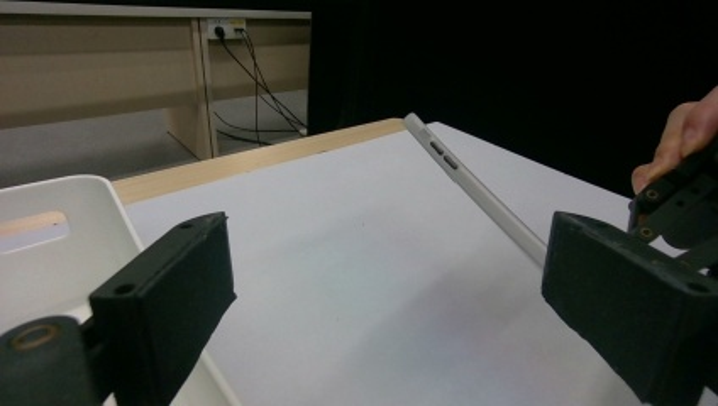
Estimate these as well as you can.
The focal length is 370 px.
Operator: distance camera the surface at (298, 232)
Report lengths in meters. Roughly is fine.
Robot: 0.37
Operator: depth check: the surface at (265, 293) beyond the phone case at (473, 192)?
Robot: Yes
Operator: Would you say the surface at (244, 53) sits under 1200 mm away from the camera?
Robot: No
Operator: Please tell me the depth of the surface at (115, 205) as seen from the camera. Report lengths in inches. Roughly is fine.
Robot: 9
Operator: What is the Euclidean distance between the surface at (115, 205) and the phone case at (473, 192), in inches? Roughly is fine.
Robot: 8
